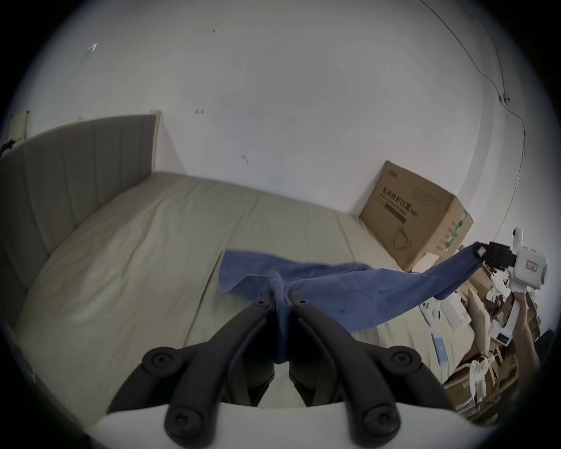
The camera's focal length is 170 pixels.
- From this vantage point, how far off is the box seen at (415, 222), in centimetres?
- 72.6 centimetres
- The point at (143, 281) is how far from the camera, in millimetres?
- 290 millimetres
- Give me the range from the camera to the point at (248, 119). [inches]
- 31.0 inches
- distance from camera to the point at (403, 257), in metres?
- 0.762 metres
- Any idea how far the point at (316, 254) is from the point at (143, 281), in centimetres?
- 55.8 centimetres
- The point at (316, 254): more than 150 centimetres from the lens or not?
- no
